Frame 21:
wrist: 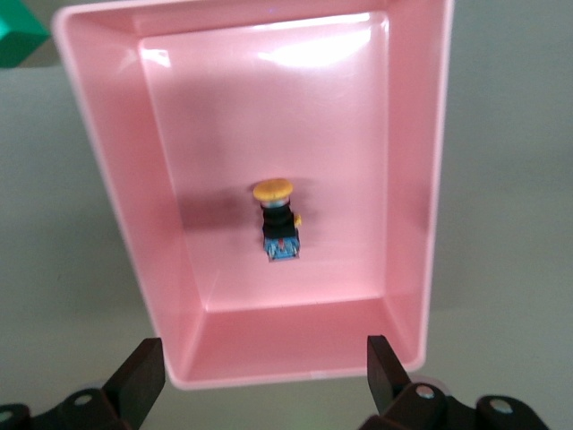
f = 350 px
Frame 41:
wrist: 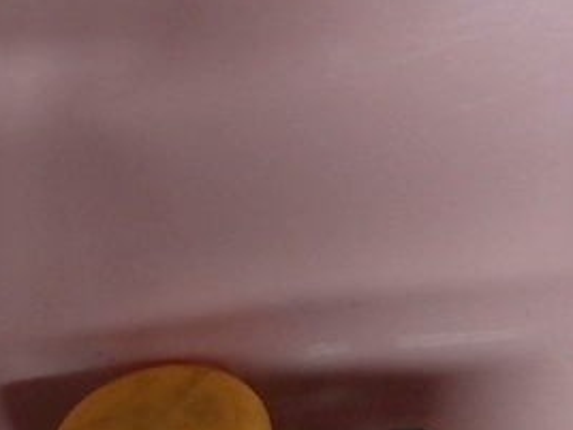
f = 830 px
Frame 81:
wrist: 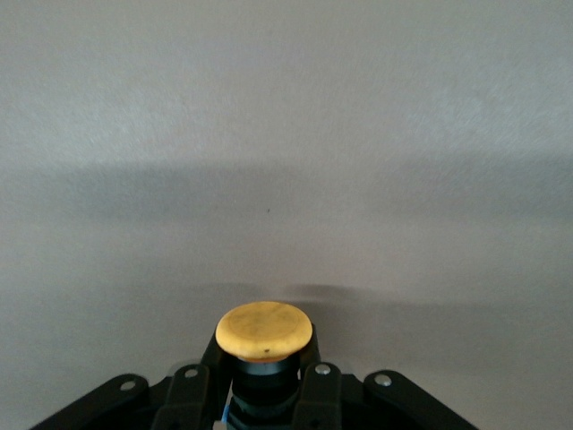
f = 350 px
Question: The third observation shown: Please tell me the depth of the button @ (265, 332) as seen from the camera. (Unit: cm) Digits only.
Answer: 13.6

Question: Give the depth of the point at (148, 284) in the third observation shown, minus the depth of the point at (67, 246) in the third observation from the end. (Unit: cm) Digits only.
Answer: -18.9

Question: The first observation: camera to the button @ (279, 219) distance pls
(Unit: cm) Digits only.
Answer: 33.7

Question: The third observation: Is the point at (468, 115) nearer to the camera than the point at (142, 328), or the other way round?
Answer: point at (468, 115)

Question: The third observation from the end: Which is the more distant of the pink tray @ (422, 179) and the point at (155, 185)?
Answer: point at (155, 185)

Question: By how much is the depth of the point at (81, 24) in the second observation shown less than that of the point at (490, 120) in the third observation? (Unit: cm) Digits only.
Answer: 2.2

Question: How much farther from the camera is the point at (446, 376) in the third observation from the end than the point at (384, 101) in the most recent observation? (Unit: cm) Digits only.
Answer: 30.3

